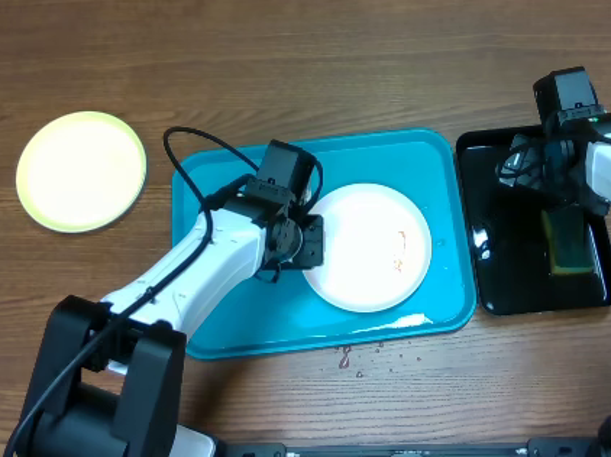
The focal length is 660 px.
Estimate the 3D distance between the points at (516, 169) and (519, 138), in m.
0.043
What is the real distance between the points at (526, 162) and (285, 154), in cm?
32.0
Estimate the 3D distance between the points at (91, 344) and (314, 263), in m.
0.353
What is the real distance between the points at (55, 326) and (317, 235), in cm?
39.8
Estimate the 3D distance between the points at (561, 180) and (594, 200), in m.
0.093
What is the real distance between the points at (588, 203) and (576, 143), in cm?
18.8
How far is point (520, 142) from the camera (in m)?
0.865
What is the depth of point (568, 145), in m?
0.662
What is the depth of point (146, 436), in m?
0.434
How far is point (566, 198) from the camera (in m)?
0.827
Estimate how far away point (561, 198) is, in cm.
83.4
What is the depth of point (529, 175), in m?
0.837
